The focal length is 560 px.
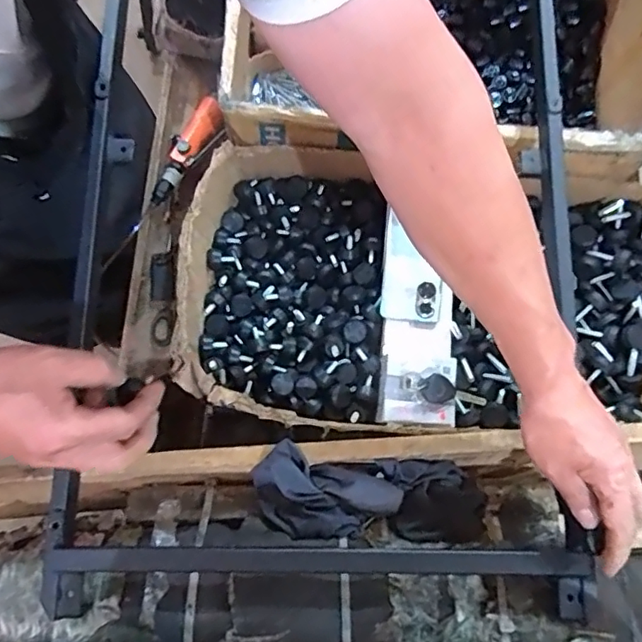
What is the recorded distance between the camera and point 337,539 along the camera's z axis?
54.4 cm

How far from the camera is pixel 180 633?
515 mm

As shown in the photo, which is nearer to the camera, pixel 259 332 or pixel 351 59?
pixel 351 59

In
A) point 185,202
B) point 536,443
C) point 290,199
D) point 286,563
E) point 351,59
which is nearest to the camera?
point 351,59

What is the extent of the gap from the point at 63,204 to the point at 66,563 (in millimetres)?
337

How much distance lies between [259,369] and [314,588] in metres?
0.27

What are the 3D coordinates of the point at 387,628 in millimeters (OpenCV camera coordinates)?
(60, 281, 509)

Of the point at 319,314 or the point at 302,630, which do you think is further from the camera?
the point at 319,314

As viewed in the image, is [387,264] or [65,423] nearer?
[65,423]

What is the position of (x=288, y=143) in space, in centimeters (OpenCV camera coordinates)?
(-3.9, -21.3, 66.9)

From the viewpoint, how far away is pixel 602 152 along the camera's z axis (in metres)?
0.65

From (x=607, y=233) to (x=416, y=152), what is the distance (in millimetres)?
471

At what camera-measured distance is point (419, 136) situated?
0.37 metres

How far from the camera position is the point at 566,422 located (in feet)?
1.49

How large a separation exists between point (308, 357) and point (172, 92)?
47.9 centimetres

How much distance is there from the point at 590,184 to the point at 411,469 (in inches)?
16.32

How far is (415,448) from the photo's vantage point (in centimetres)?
57.4

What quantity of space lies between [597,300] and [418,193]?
0.45 metres

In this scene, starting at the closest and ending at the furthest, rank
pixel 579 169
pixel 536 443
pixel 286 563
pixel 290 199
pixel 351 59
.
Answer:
1. pixel 351 59
2. pixel 536 443
3. pixel 286 563
4. pixel 579 169
5. pixel 290 199

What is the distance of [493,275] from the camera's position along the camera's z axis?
416 millimetres

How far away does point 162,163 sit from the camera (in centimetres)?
82.0

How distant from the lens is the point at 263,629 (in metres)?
0.50

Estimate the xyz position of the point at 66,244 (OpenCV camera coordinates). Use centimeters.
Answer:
(-28.6, -8.6, 62.7)
